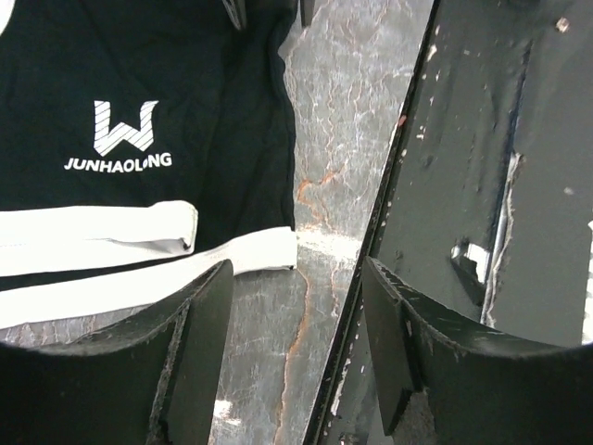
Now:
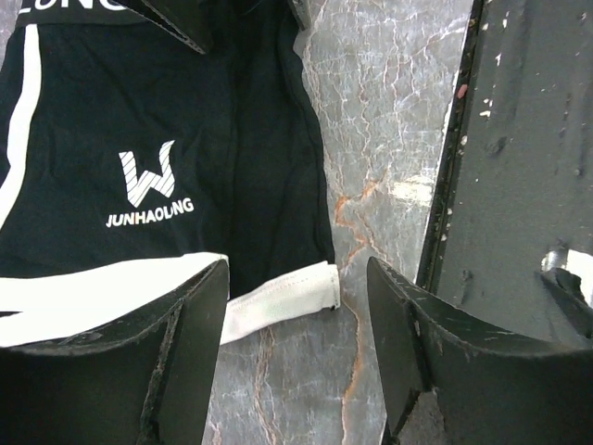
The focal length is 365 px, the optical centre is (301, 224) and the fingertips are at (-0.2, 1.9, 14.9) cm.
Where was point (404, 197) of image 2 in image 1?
[355, 187]
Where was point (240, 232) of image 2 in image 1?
[211, 193]
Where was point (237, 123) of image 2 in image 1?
[221, 100]
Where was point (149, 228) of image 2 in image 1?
[114, 178]
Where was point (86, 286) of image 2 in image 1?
[31, 226]
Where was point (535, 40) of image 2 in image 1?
[455, 94]
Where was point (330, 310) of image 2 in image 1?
[286, 271]
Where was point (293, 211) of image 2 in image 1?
[264, 183]
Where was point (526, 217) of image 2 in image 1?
[443, 216]
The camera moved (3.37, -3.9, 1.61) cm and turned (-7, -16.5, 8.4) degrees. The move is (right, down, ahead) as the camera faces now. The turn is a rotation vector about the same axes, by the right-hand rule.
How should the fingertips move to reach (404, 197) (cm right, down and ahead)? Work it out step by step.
Match in image 1: (355, 187)
Lens distortion: small
Corrected for the turn = (355, 187) rotated by (7, 16.5, -8.4) degrees = (462, 119)
Disparity in y = 119 - 197 = -78 px
Pixels from centre = 119 - 224 = -105 px
Depth = (focal length * move down - pixels from centre * move ahead) / disparity = (365 * (-3.9) - (-105) * 1.61) / (-78) = (-1423.5 - (-169.05)) / (-78) = -1254.45 / (-78) = 16.1 cm
Right of the camera = (x - centre x) * depth / focal length = (404 - 301) * 16.1 / 365 = 4.5 cm
Down from the camera = (y - centre y) * depth / focal length = (197 - 224) * 16.1 / 365 = -1.2 cm
From the fingertips = (right, down, depth) - fingertips = (4.5, -1.2, 16.1) - (-0.2, 1.9, 14.9) = (4.7, -3.1, 1.2) cm
Between the fingers? no
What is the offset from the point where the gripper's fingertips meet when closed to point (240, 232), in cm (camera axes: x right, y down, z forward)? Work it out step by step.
Match in image 1: (211, 193)
Lens distortion: small
Corrected for the turn = (211, 193) rotated by (7, 16.5, -8.4) degrees = (310, 155)
Disparity in y = 155 - 232 = -77 px
Pixels from centre = 155 - 224 = -69 px
Depth = (focal length * move down - pixels from centre * move ahead) / disparity = (365 * (-3.9) - (-69) * 1.61) / (-77) = (-1423.5 - (-111.09)) / (-77) = -1312.41 / (-77) = 17.0 cm
Right of the camera = (x - centre x) * depth / focal length = (240 - 301) * 17.0 / 365 = -2.8 cm
Down from the camera = (y - centre y) * depth / focal length = (232 - 224) * 17.0 / 365 = 0.4 cm
From the fingertips = (right, down, depth) - fingertips = (-2.8, 0.4, 17.0) - (-0.2, 1.9, 14.9) = (-2.6, -1.5, 2.1) cm
Between the fingers? no
